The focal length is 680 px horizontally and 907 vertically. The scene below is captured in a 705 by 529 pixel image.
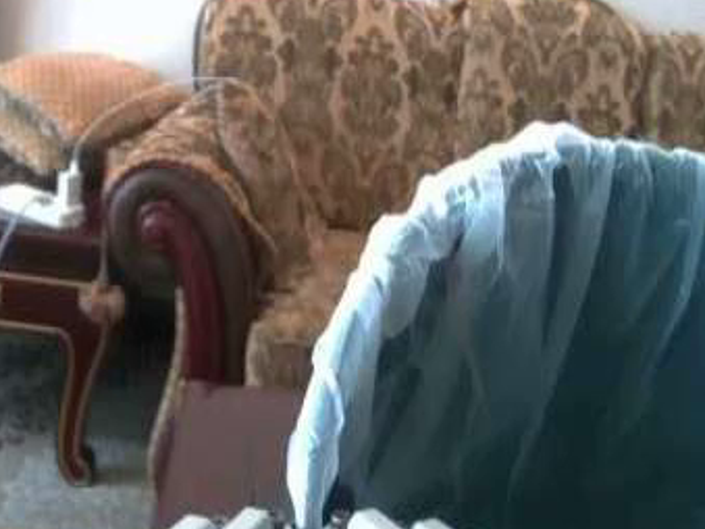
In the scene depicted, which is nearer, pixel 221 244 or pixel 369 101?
pixel 221 244

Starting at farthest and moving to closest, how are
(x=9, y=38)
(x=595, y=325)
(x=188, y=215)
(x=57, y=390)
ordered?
(x=9, y=38) → (x=57, y=390) → (x=188, y=215) → (x=595, y=325)

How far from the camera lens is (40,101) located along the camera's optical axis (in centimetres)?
163.5

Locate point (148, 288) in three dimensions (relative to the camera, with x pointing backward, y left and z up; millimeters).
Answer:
(-1393, 435, -37)

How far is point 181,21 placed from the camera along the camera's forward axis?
6.950 feet

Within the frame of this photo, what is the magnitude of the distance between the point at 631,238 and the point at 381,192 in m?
1.691

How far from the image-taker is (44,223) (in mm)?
1404

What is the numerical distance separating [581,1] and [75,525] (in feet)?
5.711

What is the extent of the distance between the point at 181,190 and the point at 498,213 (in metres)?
1.182

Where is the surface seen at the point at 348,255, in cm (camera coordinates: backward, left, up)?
(-171.9, 1.6, 1.9)

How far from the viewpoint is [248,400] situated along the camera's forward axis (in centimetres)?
98.9

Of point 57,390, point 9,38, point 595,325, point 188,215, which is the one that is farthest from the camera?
point 9,38

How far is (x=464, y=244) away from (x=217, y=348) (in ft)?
4.020

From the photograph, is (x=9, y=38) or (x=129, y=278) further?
(x=9, y=38)

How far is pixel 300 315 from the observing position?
1.418 meters

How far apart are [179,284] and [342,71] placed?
756 mm

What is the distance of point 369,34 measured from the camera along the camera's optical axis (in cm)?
191.6

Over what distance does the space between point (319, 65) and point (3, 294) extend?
3.124ft

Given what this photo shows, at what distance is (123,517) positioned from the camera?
1.484 m

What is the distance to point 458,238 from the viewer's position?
0.757 ft

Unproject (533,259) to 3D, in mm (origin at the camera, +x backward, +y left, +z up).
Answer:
(-239, -61, 1)

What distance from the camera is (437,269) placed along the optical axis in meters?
0.232
